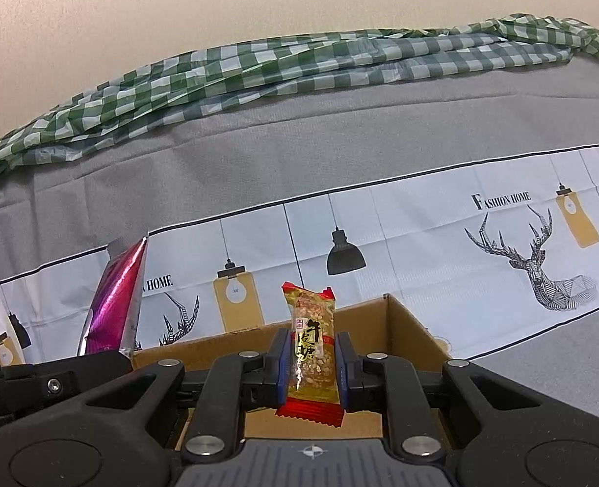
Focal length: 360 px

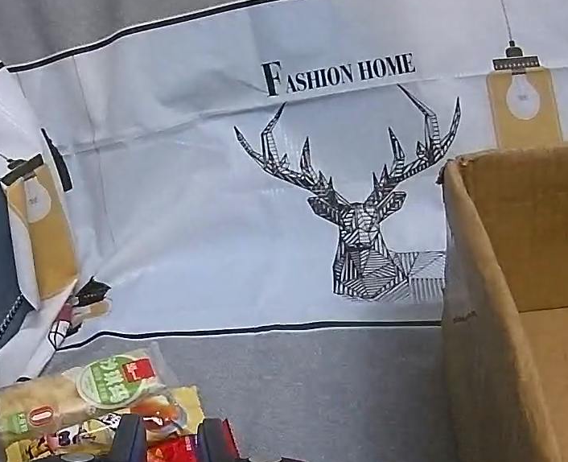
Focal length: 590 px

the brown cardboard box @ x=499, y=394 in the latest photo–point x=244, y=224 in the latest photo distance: 330mm.
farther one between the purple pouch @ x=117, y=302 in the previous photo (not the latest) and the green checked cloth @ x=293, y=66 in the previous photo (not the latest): The green checked cloth.
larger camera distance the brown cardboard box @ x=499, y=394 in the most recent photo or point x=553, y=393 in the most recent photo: Point x=553, y=393 in the most recent photo.
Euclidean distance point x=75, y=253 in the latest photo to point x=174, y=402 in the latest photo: 208mm.
